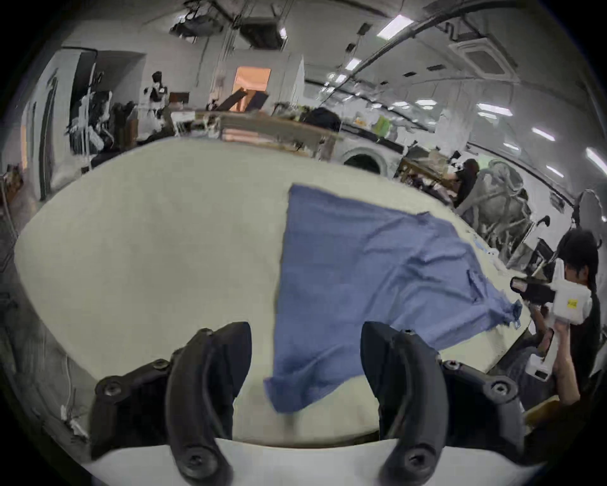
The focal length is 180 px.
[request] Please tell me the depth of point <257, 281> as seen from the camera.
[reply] 21.1 centimeters
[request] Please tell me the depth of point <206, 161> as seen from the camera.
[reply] 49.3 centimeters
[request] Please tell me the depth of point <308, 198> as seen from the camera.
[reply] 41.0 centimeters
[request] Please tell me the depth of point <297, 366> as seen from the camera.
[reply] 14.8 centimeters
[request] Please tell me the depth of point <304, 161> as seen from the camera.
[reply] 80.1 centimeters
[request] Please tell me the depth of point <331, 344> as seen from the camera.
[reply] 17.3 centimeters
